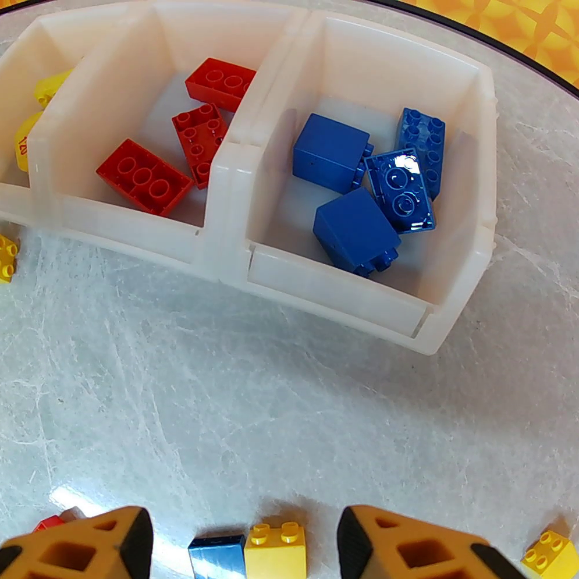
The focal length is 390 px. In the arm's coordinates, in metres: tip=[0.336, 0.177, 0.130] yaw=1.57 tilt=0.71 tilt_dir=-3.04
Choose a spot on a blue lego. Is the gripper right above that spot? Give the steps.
Blue lego: pixel (331, 149)
Going straight down, the gripper lands at: (258, 456)
Gap right in the picture ≈ 0.047 m
Gap up in the picture ≈ 0.168 m
Picture right, in the arm's axes = (cos(yaw), sin(yaw)) = (cos(1.57), sin(1.57)) = (0.001, 1.000)
Picture up, in the arm's axes = (-sin(yaw), cos(yaw)) = (-1.000, 0.001)
Move = gap right * picture right + gap up * picture up = 0.047 * (0.001, 1.000) + 0.168 * (-1.000, 0.001) = (-0.168, 0.047) m
Target = tip + move = (0.336, 0.177) + (-0.168, 0.047) = (0.168, 0.224) m
Distance to move = sqrt((-0.168)^2 + 0.047^2) = 0.174 m
Lined up (within 0.02 m)? 0.174 >= 0.02, so no
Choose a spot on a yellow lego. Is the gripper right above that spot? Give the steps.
Yellow lego: pixel (274, 551)
Going straight down, the gripper lands at: (258, 456)
Gap right in the picture ≈ 0.009 m
Gap up in the picture ≈ -0.049 m
Picture right, in the arm's axes = (cos(yaw), sin(yaw)) = (cos(1.57), sin(1.57)) = (0.001, 1.000)
Picture up, in the arm's axes = (-sin(yaw), cos(yaw)) = (-1.000, 0.001)
Move = gap right * picture right + gap up * picture up = 0.009 * (0.001, 1.000) + (-0.049) * (-1.000, 0.001) = (0.049, 0.009) m
Target = tip + move = (0.336, 0.177) + (0.049, 0.009) = (0.385, 0.186) m
Distance to move = sqrt(0.049^2 + 0.009^2) = 0.050 m
Lined up (within 0.02 m)? 0.050 >= 0.02, so no
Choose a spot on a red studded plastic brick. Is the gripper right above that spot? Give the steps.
Red studded plastic brick: pixel (217, 81)
Going straight down, the gripper lands at: (258, 456)
Gap right in the picture ≈ -0.022 m
Gap up in the picture ≈ 0.243 m
Picture right, in the arm's axes = (cos(yaw), sin(yaw)) = (cos(1.57), sin(1.57)) = (0.001, 1.000)
Picture up, in the arm's axes = (-sin(yaw), cos(yaw)) = (-1.000, 0.001)
Move = gap right * picture right + gap up * picture up = -0.022 * (0.001, 1.000) + 0.243 * (-1.000, 0.001) = (-0.243, -0.022) m
Target = tip + move = (0.336, 0.177) + (-0.243, -0.022) = (0.093, 0.155) m
Distance to move = sqrt((-0.243)^2 + (-0.022)^2) = 0.244 m
Lined up (within 0.02 m)? 0.244 >= 0.02, so no
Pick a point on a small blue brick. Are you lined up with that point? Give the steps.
Small blue brick: pixel (421, 133)
Going straight down, the gripper lands at: (258, 456)
Gap right in the picture ≈ 0.114 m
Gap up in the picture ≈ 0.194 m
Picture right, in the arm's axes = (cos(yaw), sin(yaw)) = (cos(1.57), sin(1.57)) = (0.001, 1.000)
Picture up, in the arm's axes = (-sin(yaw), cos(yaw)) = (-1.000, 0.001)
Move = gap right * picture right + gap up * picture up = 0.114 * (0.001, 1.000) + 0.194 * (-1.000, 0.001) = (-0.194, 0.114) m
Target = tip + move = (0.336, 0.177) + (-0.194, 0.114) = (0.142, 0.291) m
Distance to move = sqrt((-0.194)^2 + 0.114^2) = 0.225 m
Lined up (within 0.02 m)? 0.225 >= 0.02, so no
